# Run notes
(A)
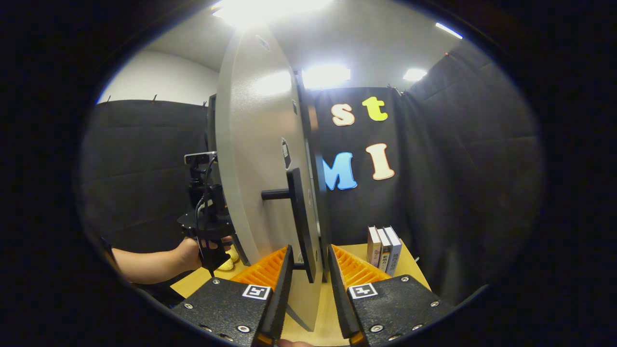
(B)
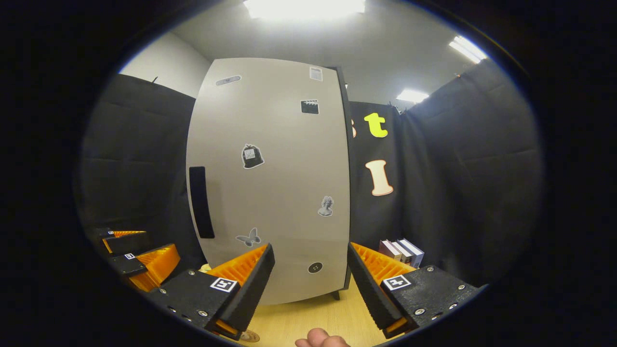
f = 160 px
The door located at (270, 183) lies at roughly 270 millimetres from the camera.
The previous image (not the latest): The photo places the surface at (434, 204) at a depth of 737 millimetres.
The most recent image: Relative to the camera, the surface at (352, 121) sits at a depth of 1181 millimetres.
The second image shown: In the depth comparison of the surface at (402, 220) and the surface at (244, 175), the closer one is the surface at (244, 175).
